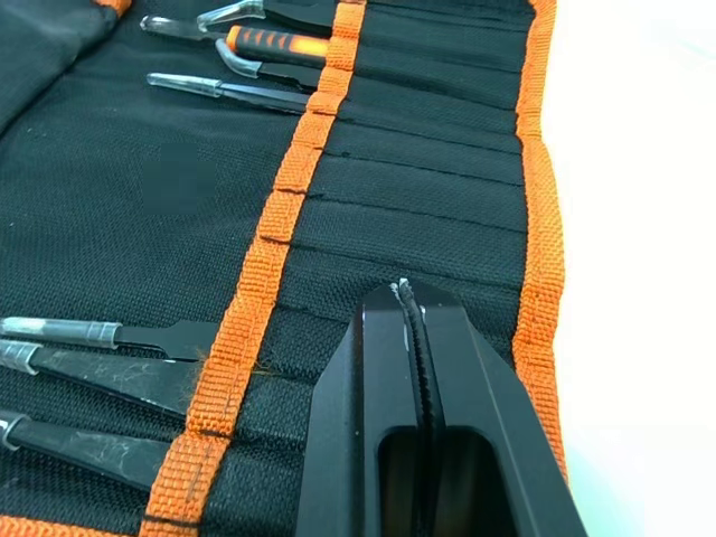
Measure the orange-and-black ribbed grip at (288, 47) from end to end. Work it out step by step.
Physical size ≈ 3.8 cm
Edges: (226, 39), (324, 53)
Size in pixels = √((324 − 226)² + (53 − 39)²) = 99 px
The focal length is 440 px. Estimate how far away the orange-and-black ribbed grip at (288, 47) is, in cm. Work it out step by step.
Distance = focal length × physical size ÷ size in pixels = 440 × 3.8 ÷ 99 = 16.9 cm
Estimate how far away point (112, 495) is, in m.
0.081
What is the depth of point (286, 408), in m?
0.087
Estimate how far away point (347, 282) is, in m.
0.106
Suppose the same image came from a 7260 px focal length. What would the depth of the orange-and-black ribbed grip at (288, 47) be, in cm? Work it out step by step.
Distance = focal length × physical size ÷ size in pixels = 7260 × 3.8 ÷ 99 = 278.7 cm
